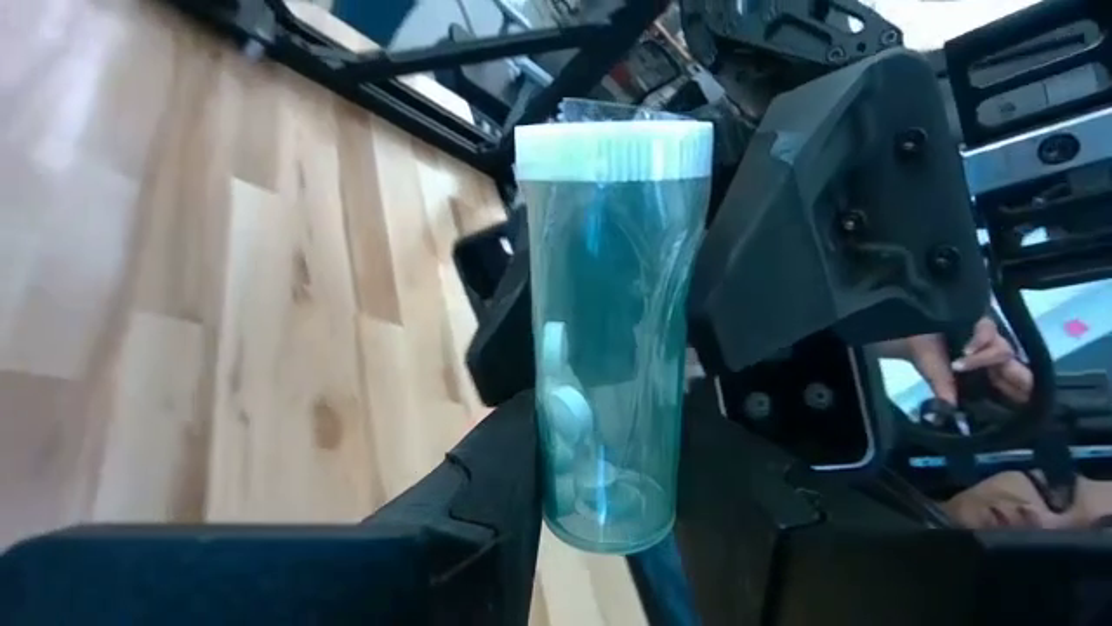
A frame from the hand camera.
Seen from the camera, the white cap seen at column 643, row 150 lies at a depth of 7cm.
